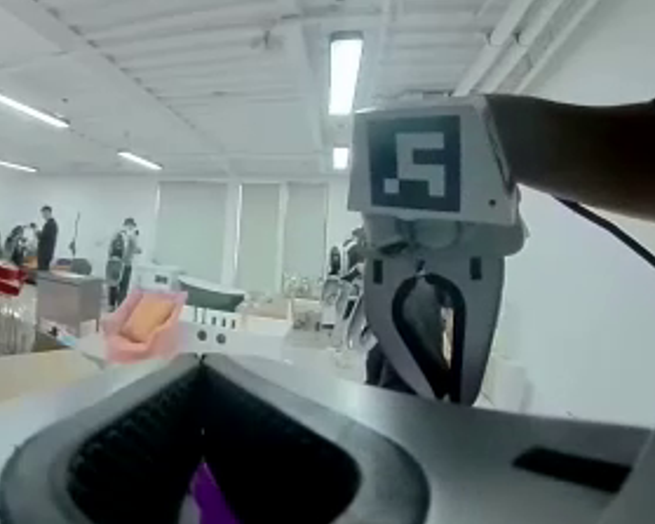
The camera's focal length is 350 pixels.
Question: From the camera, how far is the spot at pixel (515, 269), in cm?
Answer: 288.6 centimeters

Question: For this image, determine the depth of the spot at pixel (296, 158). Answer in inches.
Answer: 191.9 inches

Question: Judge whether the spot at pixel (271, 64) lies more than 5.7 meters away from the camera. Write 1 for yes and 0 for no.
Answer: 0

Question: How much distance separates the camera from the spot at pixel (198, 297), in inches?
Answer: 198.7 inches

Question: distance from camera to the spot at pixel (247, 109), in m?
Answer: 3.495 meters

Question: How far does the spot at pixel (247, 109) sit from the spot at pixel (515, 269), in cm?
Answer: 291.6 centimeters

